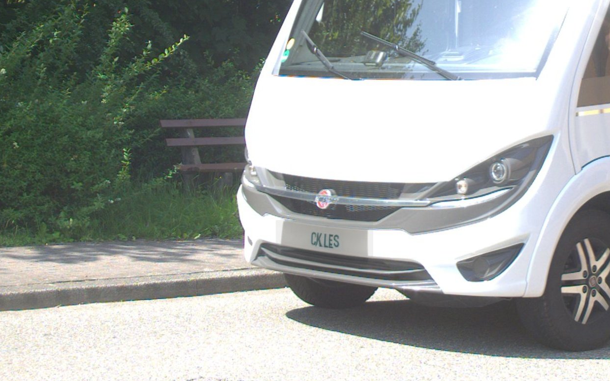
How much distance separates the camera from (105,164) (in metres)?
11.9

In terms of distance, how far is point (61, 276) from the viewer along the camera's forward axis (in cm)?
1014

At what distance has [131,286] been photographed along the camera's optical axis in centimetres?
1000

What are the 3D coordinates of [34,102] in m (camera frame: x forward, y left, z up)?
(11.94, 1.92, 0.62)

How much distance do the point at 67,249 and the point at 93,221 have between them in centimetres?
46

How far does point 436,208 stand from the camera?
8.83m

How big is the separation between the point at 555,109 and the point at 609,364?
1291 millimetres

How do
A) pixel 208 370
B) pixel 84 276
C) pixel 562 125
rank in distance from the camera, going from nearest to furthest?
pixel 208 370
pixel 562 125
pixel 84 276

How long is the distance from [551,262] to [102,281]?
2948 millimetres

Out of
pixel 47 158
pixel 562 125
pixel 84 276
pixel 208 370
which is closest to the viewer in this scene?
pixel 208 370

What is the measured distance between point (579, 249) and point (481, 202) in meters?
0.59

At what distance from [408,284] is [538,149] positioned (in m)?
1.39

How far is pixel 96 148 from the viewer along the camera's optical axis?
11.9 m

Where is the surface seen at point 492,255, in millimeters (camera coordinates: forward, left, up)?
(8530, -945, -325)

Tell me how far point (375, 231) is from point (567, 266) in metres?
1.18

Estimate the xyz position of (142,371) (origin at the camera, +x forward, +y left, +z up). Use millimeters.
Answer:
(7794, 750, -831)

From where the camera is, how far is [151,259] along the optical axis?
11.1 metres

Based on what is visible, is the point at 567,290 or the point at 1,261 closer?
the point at 567,290

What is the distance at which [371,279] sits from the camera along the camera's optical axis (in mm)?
10101

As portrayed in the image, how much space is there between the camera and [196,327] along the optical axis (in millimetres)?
9180

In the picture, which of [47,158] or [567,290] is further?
[47,158]

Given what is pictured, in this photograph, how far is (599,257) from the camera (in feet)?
27.5

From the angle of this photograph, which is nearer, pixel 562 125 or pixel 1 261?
pixel 562 125
